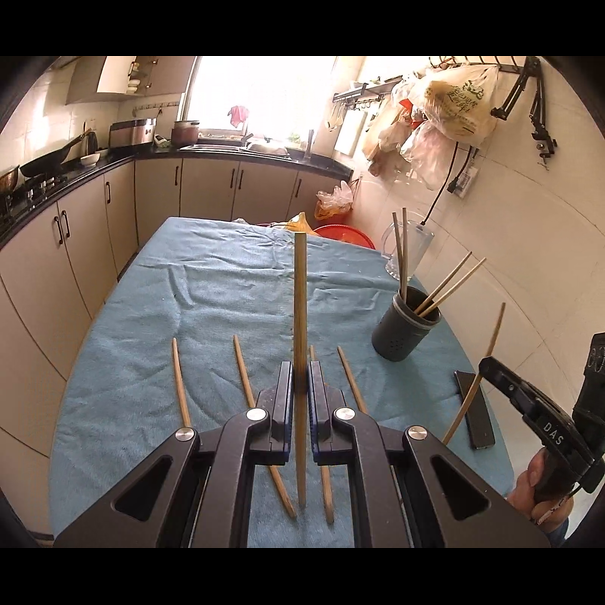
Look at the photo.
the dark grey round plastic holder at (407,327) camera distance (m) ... 0.311
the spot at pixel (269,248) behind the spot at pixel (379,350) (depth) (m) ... 0.150
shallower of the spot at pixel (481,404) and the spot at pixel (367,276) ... spot at pixel (481,404)
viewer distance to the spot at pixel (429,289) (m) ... 0.704
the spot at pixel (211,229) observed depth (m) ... 0.510
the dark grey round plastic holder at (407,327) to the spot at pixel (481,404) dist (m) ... 0.245
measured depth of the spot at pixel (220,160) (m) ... 1.145
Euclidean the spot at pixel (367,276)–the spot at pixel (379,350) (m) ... 0.226
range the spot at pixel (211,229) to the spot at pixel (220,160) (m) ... 0.988
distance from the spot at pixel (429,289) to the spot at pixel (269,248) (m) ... 0.551
